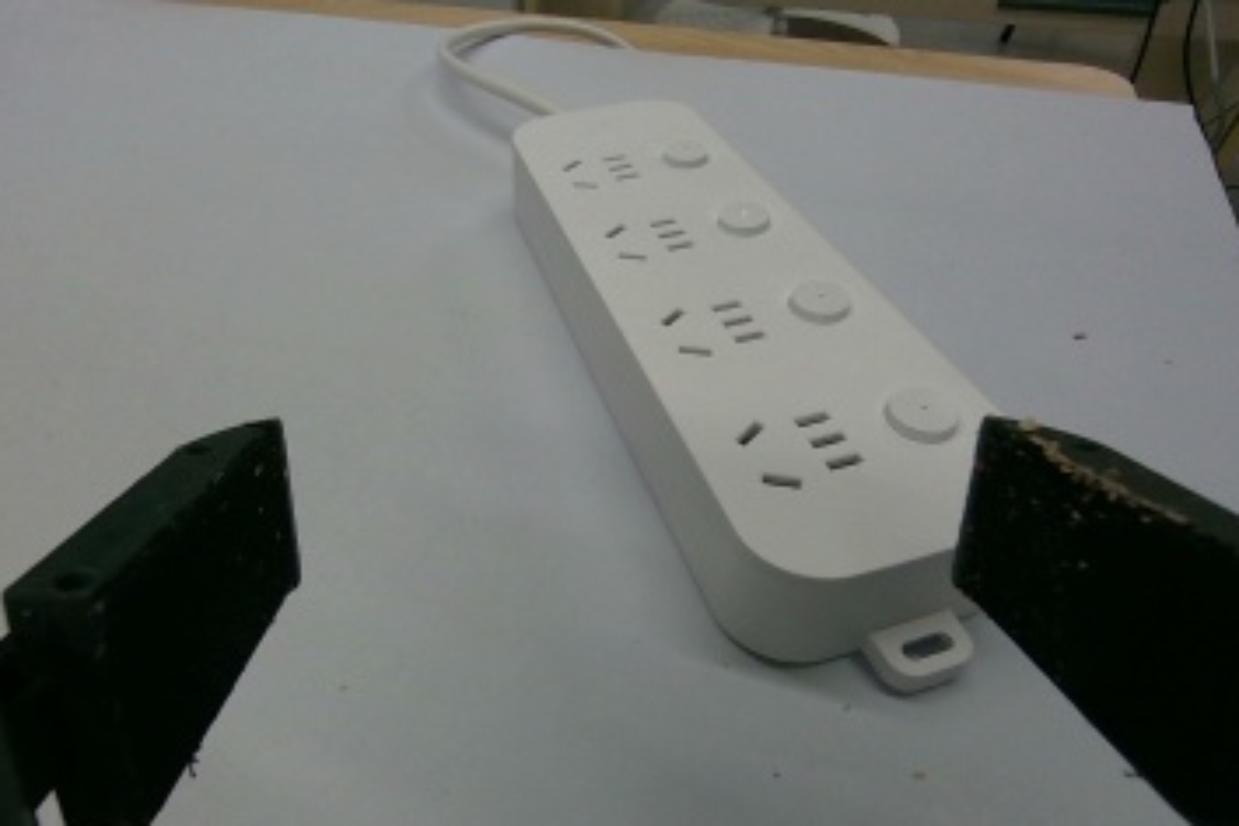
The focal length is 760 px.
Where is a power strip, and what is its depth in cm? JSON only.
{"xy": [796, 411], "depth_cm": 16.4}
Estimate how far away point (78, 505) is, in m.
0.193
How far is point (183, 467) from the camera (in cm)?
8.1
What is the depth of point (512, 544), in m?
0.180
